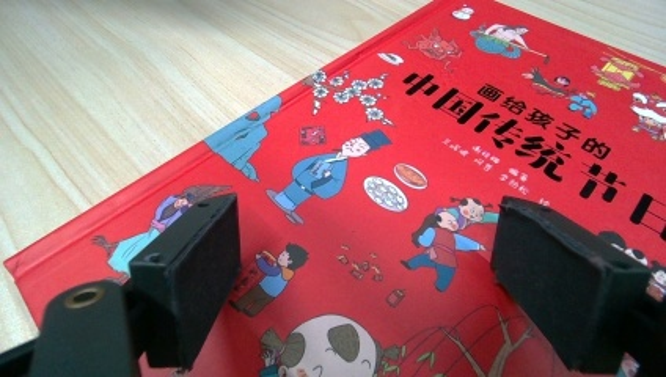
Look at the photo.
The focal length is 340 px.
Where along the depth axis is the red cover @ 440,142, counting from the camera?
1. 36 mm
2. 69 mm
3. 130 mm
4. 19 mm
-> 3
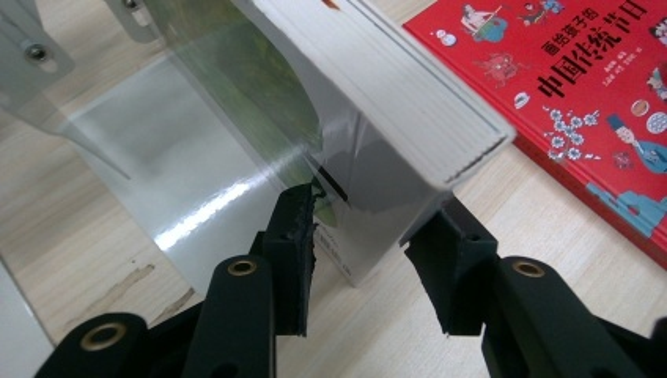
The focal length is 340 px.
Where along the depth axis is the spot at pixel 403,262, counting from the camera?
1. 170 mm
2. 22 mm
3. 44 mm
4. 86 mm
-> 1
